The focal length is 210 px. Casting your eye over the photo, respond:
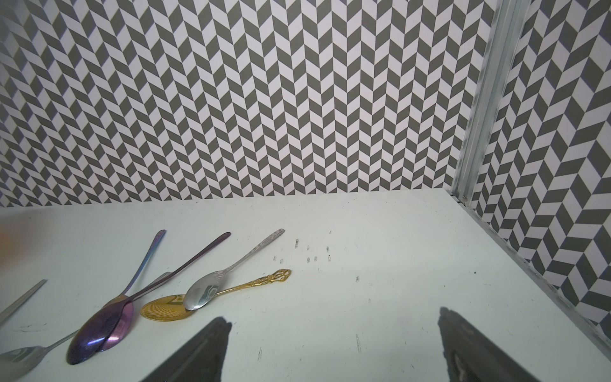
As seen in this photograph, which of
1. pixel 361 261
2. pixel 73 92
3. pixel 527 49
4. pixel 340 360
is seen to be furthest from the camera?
pixel 73 92

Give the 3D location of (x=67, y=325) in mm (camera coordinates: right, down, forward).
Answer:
(-293, 135, 248)

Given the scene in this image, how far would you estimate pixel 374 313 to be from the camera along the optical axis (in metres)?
0.24

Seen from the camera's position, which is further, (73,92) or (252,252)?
(73,92)

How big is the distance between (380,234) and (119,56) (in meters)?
0.55

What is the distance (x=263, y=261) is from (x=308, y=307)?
10.3 centimetres

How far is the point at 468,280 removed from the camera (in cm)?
27.8

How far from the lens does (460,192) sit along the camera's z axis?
1.621 ft

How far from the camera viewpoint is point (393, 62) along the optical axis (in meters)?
0.39

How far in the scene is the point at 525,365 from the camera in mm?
195

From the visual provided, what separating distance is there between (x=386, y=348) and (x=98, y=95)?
0.63 metres

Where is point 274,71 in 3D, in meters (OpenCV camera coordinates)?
(-0.084, -0.222, 0.395)

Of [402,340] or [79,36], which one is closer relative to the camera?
[402,340]

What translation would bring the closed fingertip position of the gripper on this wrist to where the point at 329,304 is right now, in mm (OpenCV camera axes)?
(10, 66, 160)

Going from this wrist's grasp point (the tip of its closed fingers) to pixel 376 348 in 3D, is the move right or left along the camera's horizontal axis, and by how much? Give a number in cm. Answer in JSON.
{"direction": "right", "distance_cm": 5.5}

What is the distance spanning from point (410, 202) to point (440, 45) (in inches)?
10.47

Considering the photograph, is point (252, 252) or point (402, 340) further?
point (252, 252)

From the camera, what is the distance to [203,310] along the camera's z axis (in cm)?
25.6

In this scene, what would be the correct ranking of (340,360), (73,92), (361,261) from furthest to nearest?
(73,92)
(361,261)
(340,360)

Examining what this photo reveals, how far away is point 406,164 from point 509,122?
0.605ft

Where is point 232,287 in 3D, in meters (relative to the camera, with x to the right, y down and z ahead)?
(-0.116, 0.109, 0.284)

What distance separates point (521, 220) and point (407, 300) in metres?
0.29

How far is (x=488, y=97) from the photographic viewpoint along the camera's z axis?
1.326 ft

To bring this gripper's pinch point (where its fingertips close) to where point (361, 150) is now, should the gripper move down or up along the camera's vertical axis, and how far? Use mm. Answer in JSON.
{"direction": "up", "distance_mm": 150}

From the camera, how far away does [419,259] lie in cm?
30.9

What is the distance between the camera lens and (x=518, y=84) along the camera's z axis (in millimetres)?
364

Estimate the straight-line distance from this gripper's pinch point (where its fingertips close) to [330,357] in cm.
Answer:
14.6
